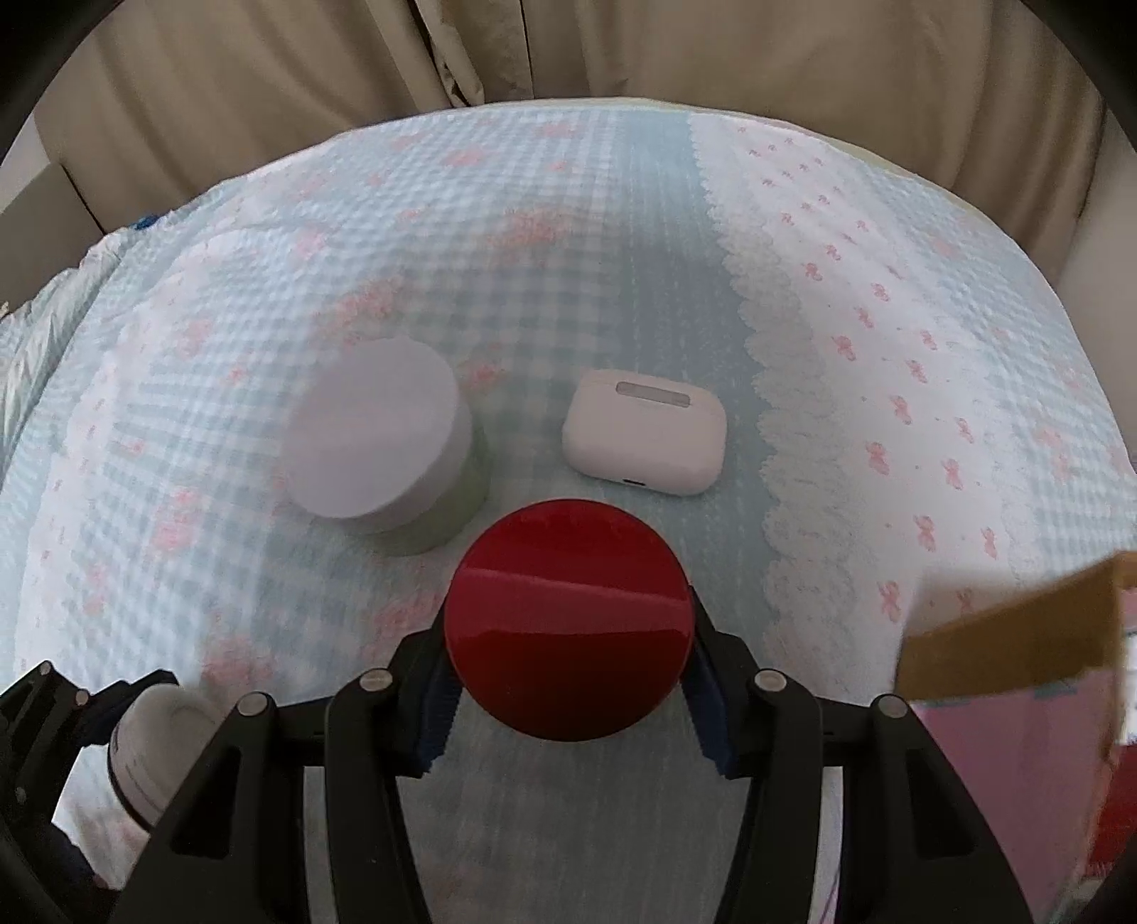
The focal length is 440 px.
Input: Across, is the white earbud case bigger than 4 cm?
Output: yes
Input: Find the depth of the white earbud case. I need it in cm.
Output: 14.4
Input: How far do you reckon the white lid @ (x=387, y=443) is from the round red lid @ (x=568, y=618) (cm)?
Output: 7.9
